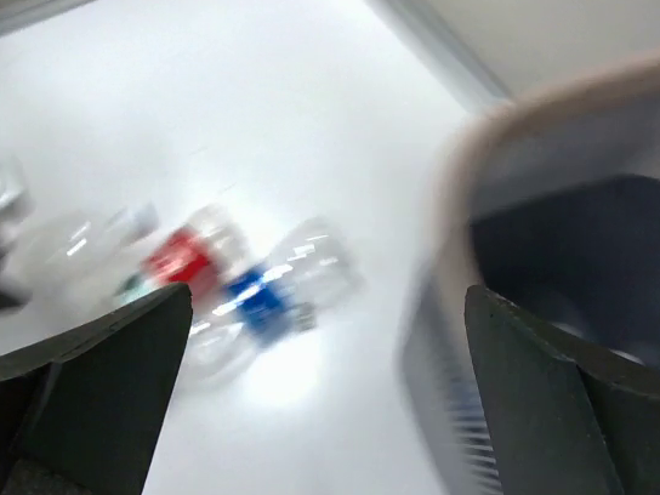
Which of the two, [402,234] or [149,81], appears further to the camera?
[149,81]

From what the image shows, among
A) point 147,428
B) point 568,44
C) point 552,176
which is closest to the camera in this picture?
point 147,428

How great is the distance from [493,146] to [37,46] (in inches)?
25.98

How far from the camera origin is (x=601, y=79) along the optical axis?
0.733 feet

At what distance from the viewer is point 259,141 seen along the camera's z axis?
0.567 m

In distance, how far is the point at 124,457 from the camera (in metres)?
0.107

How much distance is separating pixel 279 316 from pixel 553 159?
28.3cm

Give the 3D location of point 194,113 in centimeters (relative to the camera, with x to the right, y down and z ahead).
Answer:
(-16.6, -16.5, 58.4)

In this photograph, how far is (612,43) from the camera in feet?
1.392

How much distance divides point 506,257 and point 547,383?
314 millimetres

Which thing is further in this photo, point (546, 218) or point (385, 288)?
point (385, 288)

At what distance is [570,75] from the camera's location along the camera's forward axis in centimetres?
48.6

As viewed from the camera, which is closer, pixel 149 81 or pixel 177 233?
pixel 177 233

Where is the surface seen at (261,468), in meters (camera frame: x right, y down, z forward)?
(-0.061, 0.197, 0.431)

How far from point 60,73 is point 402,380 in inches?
22.33

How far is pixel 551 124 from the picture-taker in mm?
238

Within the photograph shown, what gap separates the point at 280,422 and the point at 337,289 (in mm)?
139

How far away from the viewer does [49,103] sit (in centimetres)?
59.2

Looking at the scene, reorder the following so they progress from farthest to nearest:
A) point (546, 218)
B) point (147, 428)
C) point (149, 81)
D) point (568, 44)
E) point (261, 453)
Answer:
1. point (149, 81)
2. point (568, 44)
3. point (261, 453)
4. point (546, 218)
5. point (147, 428)

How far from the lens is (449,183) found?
0.199m

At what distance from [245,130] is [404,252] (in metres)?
0.242

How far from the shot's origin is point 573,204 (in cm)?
33.4

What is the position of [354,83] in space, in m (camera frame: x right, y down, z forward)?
(0.032, -0.210, 0.602)
